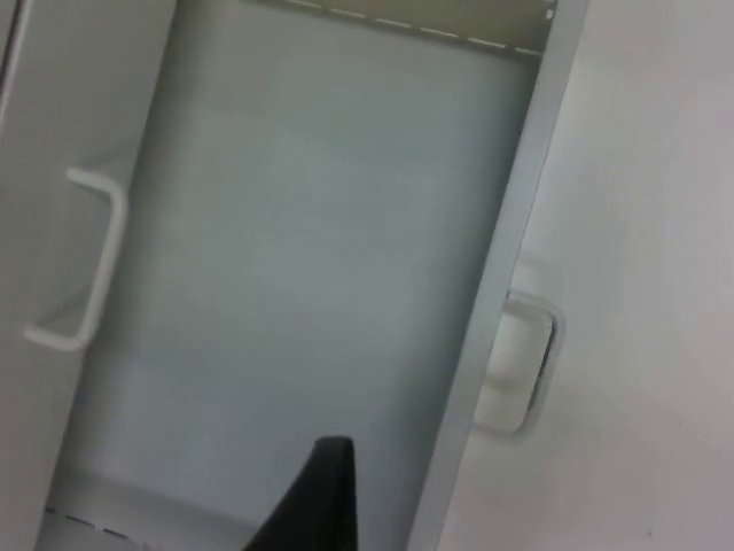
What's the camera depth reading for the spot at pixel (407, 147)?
~0.378 metres
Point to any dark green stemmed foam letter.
I'd need a view that shows the dark green stemmed foam letter, and this one doesn't.
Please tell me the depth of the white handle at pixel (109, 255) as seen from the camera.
~0.295 metres
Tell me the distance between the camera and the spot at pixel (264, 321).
~0.400 metres
